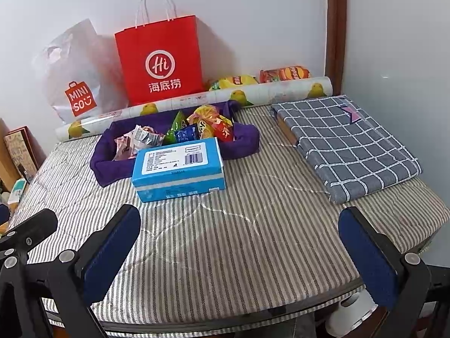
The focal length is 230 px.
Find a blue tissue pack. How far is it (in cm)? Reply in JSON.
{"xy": [185, 168], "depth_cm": 36.7}
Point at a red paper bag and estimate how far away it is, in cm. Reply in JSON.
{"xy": [160, 62], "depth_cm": 59.4}
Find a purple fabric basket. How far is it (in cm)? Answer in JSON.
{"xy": [107, 170], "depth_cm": 42.4}
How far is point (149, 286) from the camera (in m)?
0.249
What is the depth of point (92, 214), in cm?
35.3
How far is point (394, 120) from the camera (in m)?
0.557
